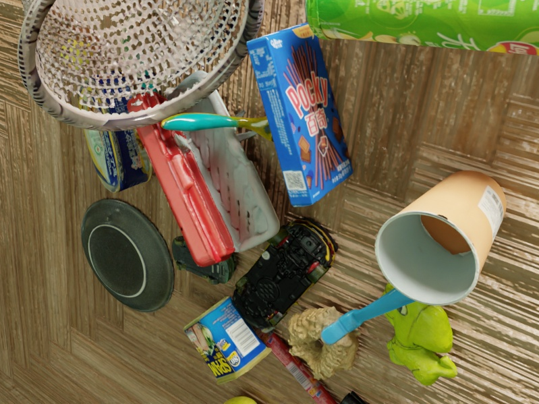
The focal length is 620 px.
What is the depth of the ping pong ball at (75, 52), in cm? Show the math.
Opposite edges: (61, 55), (91, 55)
Actual size ≈ 3.8 cm
Apparent size = 91 − 61 = 30 px
Depth = focal length × actual size / apparent size = 620 × 3.8 / 30 = 78.5 cm
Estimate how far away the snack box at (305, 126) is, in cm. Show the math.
Opposite edges: (278, 31), (325, 195)
Actual size ≈ 16.0 cm
Apparent size = √((325 − 278)² + (195 − 31)²) = 171 px
Depth = focal length × actual size / apparent size = 620 × 16.0 / 171 = 58.0 cm
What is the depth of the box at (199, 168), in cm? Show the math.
Opposite edges: (193, 106), (256, 246)
Actual size ≈ 16.6 cm
Apparent size = √((256 − 193)² + (246 − 106)²) = 154 px
Depth = focal length × actual size / apparent size = 620 × 16.6 / 154 = 66.8 cm
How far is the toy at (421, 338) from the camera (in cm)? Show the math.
Opposite edges: (421, 303), (421, 384)
Actual size ≈ 8.0 cm
Apparent size = 384 − 303 = 81 px
Depth = focal length × actual size / apparent size = 620 × 8.0 / 81 = 61.2 cm
